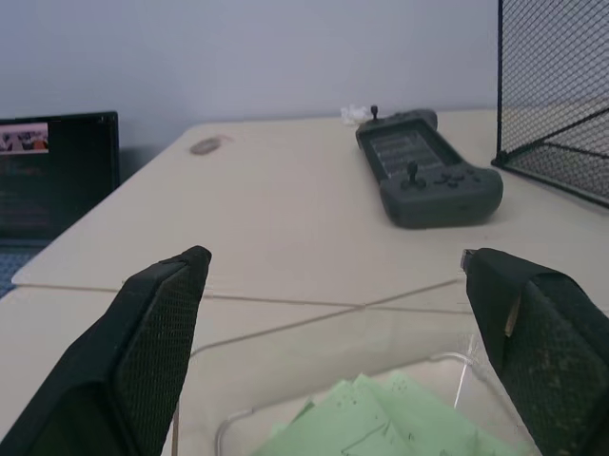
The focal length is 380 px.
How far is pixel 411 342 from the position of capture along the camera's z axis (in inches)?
8.26

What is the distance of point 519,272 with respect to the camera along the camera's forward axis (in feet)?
0.250

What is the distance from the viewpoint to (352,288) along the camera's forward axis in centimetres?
25.0

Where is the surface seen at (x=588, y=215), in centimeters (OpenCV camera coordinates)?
(22.4, -1.2, 29.3)

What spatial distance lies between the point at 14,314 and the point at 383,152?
343 mm

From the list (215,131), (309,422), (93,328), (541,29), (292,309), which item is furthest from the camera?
(215,131)

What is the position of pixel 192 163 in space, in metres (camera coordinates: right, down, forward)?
(-0.147, -0.088, 0.493)

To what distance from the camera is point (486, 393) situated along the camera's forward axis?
182 millimetres

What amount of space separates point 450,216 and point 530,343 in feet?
0.787

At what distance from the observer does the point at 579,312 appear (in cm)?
6.3

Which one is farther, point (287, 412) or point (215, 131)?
point (215, 131)

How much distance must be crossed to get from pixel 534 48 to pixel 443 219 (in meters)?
0.176

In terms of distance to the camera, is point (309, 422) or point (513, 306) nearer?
point (513, 306)

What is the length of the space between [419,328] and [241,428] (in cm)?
11.1

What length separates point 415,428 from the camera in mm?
169

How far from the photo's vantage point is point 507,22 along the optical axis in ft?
1.043

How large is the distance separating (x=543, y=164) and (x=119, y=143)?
0.651 meters

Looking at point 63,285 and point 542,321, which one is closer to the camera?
point 542,321

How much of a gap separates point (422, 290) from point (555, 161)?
0.732 ft

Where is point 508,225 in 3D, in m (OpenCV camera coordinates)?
(0.161, -0.004, 0.295)

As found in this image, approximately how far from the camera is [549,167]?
0.349m

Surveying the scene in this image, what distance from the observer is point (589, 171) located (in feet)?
1.087

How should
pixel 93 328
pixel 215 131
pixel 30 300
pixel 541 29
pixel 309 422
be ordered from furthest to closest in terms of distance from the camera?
pixel 215 131, pixel 541 29, pixel 30 300, pixel 309 422, pixel 93 328
